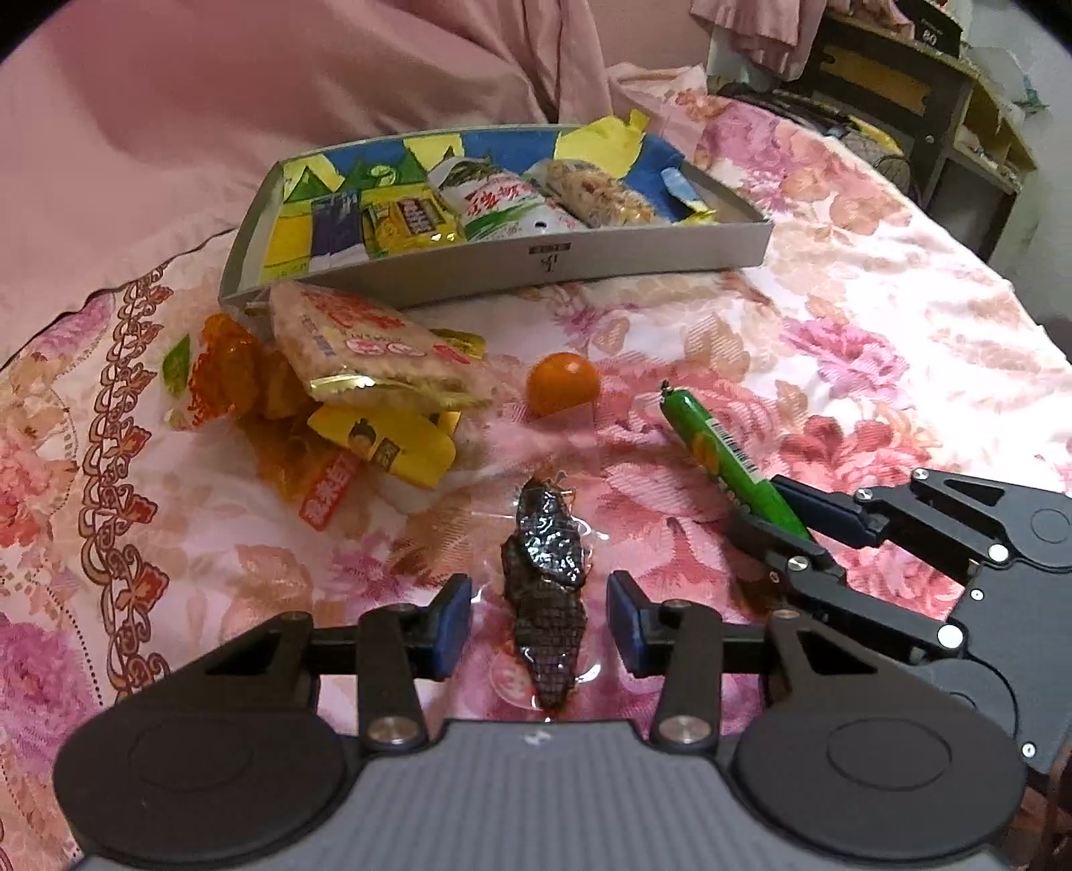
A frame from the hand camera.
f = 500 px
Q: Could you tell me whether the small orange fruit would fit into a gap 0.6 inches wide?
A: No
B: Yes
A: A
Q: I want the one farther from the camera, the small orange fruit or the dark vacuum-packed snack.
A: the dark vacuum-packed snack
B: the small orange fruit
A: B
